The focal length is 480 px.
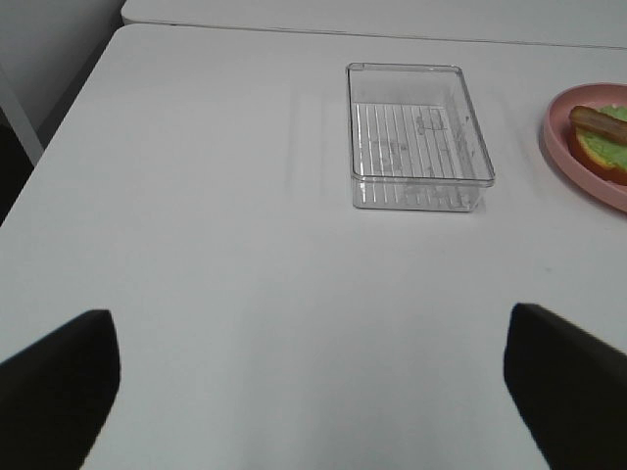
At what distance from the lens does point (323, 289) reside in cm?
41.2

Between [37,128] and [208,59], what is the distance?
235mm

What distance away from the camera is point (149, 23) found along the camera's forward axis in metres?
0.698

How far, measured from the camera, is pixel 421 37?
69.5 centimetres

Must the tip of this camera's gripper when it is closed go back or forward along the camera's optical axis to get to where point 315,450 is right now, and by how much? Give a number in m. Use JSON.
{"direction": "forward", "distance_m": 0.206}

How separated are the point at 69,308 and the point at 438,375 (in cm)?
29.5

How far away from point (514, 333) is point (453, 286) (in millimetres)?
313

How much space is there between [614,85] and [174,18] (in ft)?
1.928

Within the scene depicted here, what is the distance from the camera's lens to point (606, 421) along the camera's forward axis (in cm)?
8.5

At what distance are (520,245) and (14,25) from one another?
2.000 feet

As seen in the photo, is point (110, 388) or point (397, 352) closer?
point (110, 388)

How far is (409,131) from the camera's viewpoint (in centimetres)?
55.8

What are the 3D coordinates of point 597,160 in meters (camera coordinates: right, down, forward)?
(0.292, -0.055, 0.499)

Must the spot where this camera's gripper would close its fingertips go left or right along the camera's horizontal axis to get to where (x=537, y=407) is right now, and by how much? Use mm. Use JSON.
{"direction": "right", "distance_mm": 50}

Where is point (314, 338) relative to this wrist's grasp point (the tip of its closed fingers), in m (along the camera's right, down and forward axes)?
(0.003, 0.067, 0.261)

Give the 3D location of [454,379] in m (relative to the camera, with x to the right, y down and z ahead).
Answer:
(0.106, 0.124, 0.363)

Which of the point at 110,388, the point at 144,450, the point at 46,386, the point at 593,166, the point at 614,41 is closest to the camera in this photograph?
the point at 46,386

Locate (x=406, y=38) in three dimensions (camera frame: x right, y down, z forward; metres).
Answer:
(0.135, -0.250, 0.694)

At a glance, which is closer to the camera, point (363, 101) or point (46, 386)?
point (46, 386)

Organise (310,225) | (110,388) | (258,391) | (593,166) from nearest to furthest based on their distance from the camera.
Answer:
(110,388), (258,391), (310,225), (593,166)

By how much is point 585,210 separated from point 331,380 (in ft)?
1.028

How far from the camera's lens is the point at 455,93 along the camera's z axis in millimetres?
559

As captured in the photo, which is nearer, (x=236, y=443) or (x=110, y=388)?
(x=110, y=388)

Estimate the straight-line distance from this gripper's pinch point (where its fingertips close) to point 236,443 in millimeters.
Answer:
247

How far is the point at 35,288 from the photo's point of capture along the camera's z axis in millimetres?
404

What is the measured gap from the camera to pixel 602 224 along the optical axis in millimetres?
473

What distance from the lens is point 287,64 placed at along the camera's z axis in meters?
0.640
